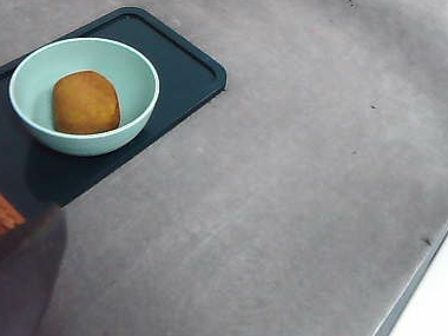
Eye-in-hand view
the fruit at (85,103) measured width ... 56 millimetres
